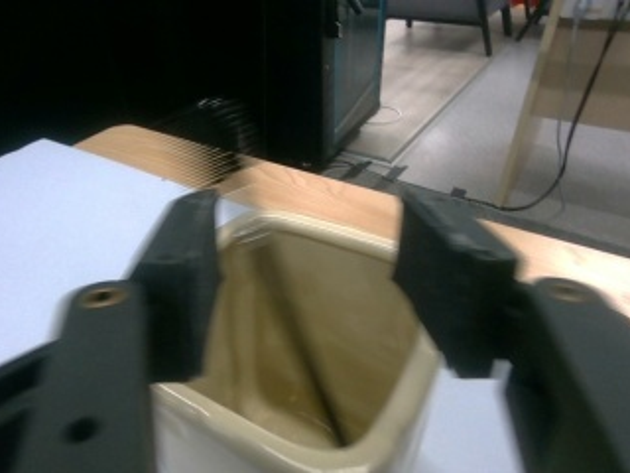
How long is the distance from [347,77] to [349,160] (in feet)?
1.102

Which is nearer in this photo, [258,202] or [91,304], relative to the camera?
[91,304]

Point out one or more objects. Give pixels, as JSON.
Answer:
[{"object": "thin stick", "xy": [310, 363]}]

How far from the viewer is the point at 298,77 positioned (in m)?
1.404

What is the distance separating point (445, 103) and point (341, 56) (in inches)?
37.10

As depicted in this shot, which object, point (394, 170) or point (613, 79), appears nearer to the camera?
point (613, 79)

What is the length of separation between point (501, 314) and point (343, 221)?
0.945ft

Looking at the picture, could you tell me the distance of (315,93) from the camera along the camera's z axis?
4.699ft

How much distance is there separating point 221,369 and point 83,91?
118.2cm

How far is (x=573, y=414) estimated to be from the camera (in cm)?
5.6

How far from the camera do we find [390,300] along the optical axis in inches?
6.00

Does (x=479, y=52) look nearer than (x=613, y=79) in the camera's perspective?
No

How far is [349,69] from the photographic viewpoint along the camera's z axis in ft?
5.564

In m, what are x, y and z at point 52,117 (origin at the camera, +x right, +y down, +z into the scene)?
(-0.669, -0.304, 1.032)

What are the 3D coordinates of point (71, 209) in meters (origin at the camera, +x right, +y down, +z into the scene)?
(-0.210, -0.023, 0.353)

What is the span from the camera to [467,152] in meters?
1.866

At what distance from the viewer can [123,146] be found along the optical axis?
48.8cm

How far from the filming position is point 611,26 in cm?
110.7
